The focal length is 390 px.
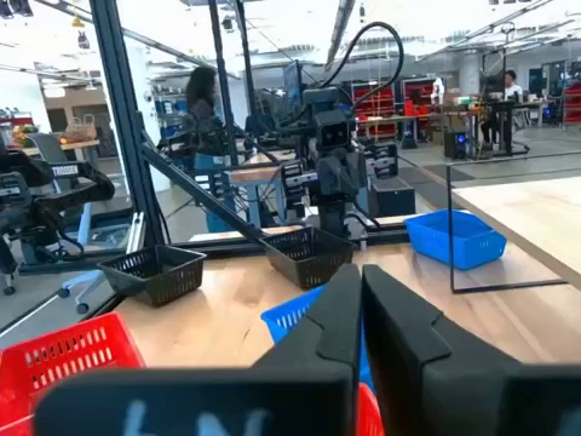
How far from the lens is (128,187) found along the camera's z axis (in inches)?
30.33

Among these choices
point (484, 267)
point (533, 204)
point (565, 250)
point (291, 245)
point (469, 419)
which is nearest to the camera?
point (469, 419)

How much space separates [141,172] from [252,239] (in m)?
0.241

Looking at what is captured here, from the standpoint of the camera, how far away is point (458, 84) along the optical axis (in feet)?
14.086

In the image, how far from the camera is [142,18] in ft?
12.885

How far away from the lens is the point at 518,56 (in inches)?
164.82

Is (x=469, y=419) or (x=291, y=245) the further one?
(x=291, y=245)

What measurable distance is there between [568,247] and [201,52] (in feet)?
14.238

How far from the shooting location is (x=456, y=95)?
4264 millimetres

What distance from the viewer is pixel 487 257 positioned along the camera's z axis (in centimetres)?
60.9

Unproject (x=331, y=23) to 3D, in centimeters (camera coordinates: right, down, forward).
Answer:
(42.6, -201.9, 403.9)

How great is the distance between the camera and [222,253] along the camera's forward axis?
79.7 cm

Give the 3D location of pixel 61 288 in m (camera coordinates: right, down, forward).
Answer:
(-1.487, 0.462, 2.695)

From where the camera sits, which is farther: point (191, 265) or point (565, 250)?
point (191, 265)

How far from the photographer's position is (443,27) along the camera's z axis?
13.452 feet

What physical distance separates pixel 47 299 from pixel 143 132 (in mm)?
2306

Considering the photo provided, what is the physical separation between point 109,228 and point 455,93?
3.745 meters

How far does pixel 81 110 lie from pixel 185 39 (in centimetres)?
125.6

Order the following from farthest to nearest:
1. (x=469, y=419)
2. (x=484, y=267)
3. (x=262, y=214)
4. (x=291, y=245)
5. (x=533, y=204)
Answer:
(x=262, y=214) > (x=291, y=245) > (x=484, y=267) > (x=533, y=204) > (x=469, y=419)

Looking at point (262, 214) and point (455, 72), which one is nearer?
point (262, 214)

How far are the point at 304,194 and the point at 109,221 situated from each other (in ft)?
7.095

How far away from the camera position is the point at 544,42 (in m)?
4.079

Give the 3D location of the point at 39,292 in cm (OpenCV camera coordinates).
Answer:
(-165.7, 49.4, 275.2)
